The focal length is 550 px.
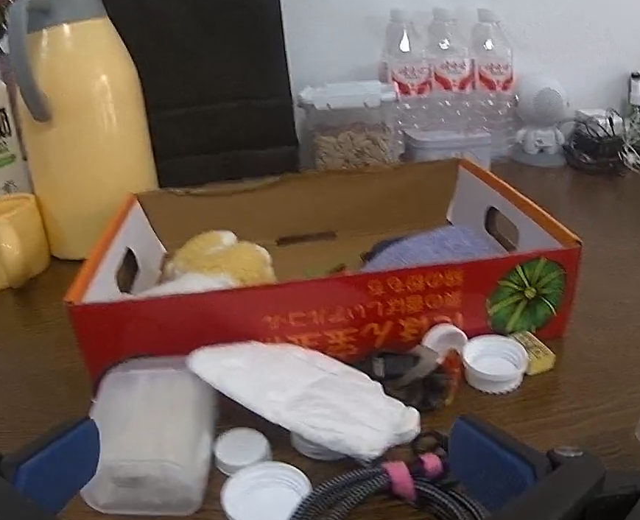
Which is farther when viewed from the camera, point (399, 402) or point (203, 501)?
point (399, 402)

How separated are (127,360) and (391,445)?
0.503 ft

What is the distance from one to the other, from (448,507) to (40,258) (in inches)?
18.83

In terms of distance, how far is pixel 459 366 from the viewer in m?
0.324

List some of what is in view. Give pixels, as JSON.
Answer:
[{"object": "braided cable", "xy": [367, 510]}]

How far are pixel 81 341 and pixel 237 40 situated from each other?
17.18 inches

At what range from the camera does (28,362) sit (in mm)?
377

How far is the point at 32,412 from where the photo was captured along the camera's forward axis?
321 mm

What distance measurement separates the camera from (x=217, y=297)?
0.310 m

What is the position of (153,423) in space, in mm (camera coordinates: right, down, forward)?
(-81, 80, 252)

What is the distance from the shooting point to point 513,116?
754 mm

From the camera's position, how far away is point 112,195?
0.536 meters

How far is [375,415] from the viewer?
273 mm

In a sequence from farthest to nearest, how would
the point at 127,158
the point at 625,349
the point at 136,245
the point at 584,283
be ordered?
the point at 127,158 → the point at 136,245 → the point at 584,283 → the point at 625,349

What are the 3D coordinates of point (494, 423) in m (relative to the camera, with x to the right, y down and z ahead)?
(0.100, 0.091, 0.292)

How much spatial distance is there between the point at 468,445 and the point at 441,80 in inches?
26.42

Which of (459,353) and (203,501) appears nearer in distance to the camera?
(203,501)

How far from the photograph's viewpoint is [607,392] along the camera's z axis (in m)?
0.303
